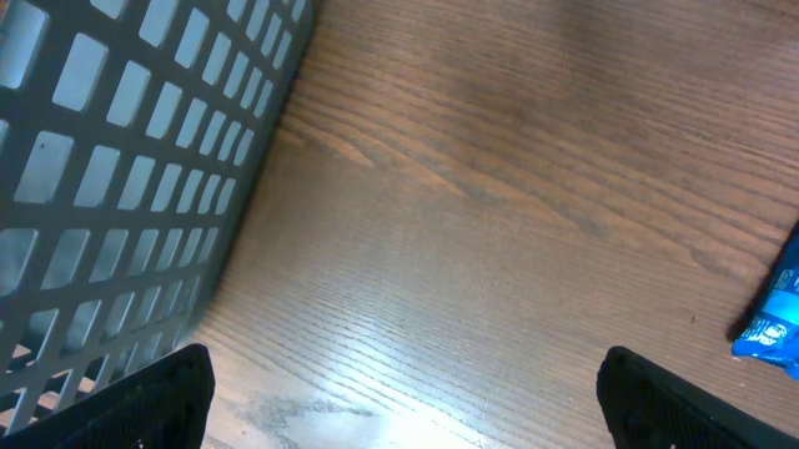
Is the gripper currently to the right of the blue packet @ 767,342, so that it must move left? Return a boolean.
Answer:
False
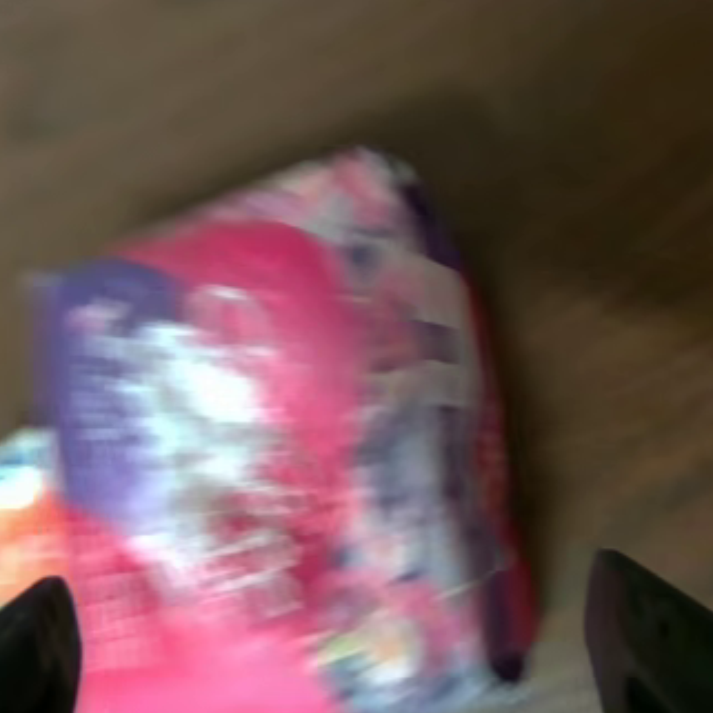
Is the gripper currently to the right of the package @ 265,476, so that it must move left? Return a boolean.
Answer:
True
